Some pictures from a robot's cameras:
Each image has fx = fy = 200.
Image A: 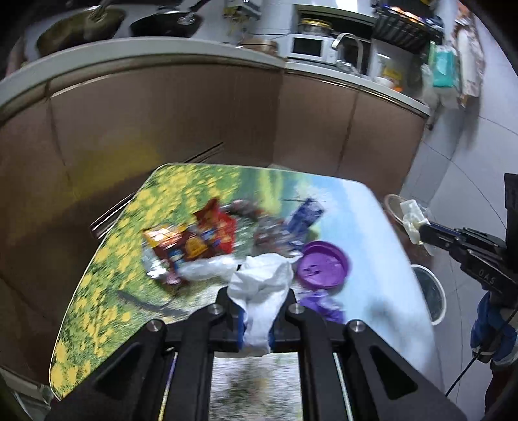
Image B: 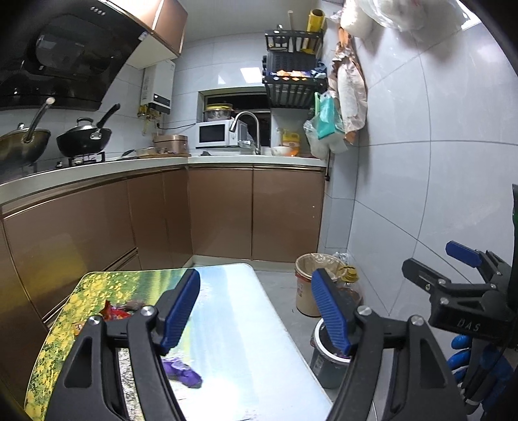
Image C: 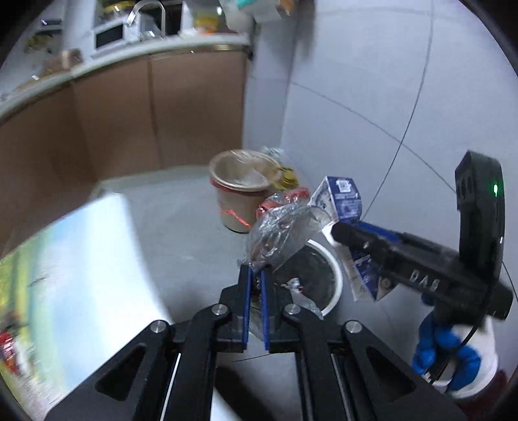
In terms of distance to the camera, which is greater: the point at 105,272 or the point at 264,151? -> The point at 264,151 sits farther back.
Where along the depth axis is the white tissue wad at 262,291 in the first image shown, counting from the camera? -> Roughly 90 mm from the viewpoint.
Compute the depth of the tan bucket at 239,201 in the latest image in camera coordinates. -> Looks like 719 mm.
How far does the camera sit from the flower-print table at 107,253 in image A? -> It's 269 mm away.
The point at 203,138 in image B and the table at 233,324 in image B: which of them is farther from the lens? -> The point at 203,138 in image B sits farther back.
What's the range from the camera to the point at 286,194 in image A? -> It's about 432 mm away.
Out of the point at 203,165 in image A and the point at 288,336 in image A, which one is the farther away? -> the point at 203,165 in image A
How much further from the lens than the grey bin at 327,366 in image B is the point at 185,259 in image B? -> Estimated 824 mm.
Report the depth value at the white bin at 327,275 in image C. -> Approximately 507 mm.
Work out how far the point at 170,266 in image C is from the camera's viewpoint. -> About 732 mm from the camera.
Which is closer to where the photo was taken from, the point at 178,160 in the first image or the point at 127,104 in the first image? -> The point at 127,104 in the first image, it seems.
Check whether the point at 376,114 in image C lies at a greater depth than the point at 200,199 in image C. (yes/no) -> no
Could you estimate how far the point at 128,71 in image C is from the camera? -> That's 584 mm.
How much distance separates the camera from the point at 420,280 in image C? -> I'd estimate 69 mm.
